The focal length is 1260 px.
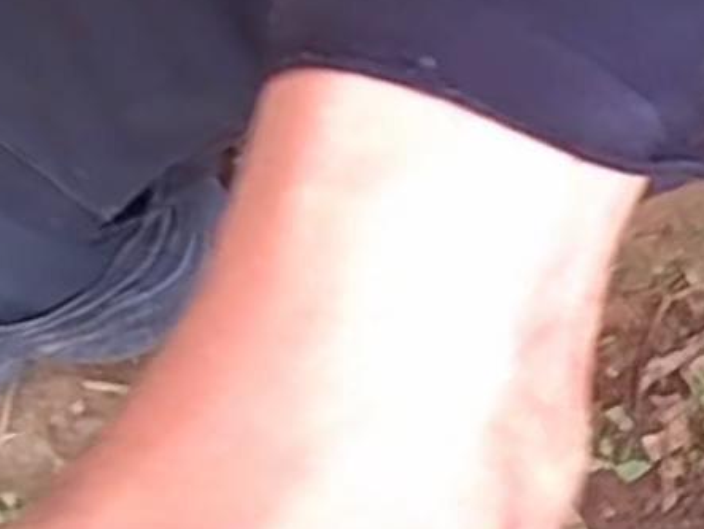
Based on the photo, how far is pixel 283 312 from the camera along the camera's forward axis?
0.144 meters

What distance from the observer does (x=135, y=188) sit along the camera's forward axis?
0.503 m

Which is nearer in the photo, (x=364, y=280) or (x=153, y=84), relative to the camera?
(x=364, y=280)

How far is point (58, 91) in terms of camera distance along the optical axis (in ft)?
1.456

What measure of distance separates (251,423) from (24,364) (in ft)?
1.854

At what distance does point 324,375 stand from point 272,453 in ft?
0.034

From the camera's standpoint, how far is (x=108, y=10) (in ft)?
1.309

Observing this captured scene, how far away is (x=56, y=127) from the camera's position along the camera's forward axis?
1.518 feet

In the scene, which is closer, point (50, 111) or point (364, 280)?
point (364, 280)

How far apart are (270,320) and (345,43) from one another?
1.31 inches

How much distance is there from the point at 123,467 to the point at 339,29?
5.6cm

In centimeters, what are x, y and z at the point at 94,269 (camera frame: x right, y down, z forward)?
(-12.2, 0.3, 62.1)

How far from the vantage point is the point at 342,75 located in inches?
5.78

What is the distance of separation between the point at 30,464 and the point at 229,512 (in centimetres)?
57.4

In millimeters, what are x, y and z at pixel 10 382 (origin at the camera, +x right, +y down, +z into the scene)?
(-179, 62, 687)

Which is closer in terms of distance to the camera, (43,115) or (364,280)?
(364,280)

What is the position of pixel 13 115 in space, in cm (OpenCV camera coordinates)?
(-11.9, -5.2, 46.4)

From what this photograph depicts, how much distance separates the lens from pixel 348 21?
0.150m

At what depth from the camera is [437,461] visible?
143 mm

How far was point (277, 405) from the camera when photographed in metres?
0.141
